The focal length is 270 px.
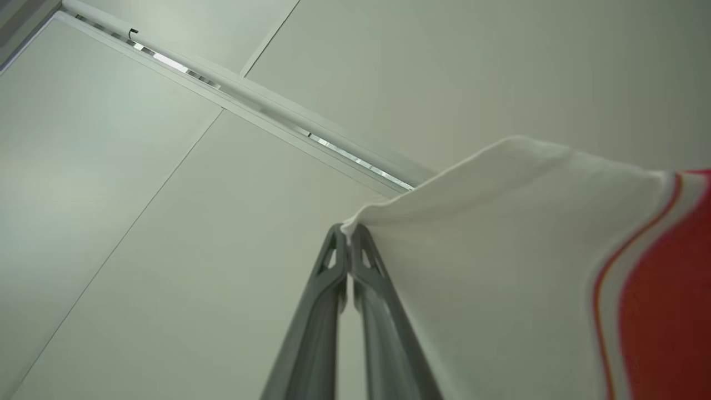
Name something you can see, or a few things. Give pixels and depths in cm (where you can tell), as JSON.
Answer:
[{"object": "garment", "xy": [499, 267]}, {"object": "pale panels", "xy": [110, 195], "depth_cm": 49.6}]

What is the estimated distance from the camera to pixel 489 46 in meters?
0.501

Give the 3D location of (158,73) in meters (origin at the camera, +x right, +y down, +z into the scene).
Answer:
(-0.409, -0.287, 0.545)

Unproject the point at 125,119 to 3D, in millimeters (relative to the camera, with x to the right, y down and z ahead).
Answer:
(-467, -186, 530)

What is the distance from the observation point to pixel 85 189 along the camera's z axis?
0.498 meters

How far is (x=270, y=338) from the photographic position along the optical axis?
0.421m

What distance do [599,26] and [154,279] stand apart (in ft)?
3.121

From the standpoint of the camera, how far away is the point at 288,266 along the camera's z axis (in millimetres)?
448

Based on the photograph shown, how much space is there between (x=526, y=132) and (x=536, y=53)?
17.0 centimetres

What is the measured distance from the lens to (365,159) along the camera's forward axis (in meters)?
0.472

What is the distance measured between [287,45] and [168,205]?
0.392 metres

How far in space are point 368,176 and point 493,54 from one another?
0.333 m

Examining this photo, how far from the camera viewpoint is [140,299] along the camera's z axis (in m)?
0.455

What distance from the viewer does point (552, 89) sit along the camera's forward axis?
472mm

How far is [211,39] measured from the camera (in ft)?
1.848

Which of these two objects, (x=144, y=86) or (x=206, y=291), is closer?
(x=206, y=291)

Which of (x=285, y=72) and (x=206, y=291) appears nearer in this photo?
(x=206, y=291)

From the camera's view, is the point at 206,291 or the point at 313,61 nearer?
the point at 206,291
